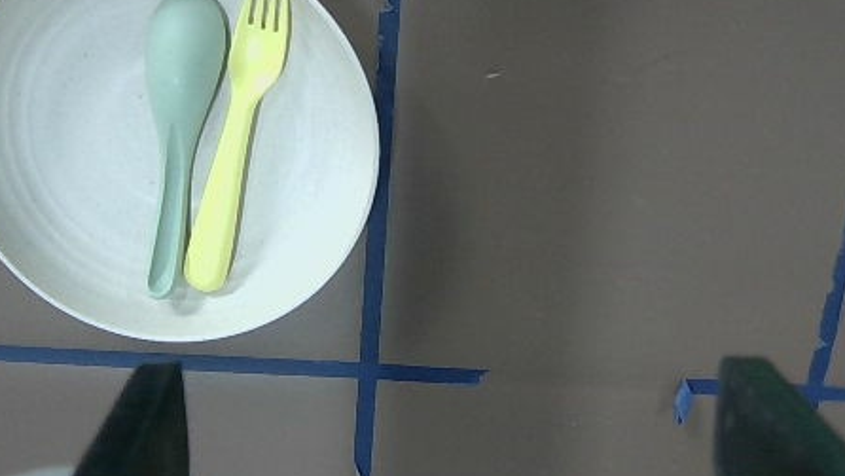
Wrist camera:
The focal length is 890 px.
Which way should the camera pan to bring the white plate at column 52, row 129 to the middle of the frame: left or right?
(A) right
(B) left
B
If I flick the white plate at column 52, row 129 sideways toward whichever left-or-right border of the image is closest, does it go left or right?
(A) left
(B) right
A
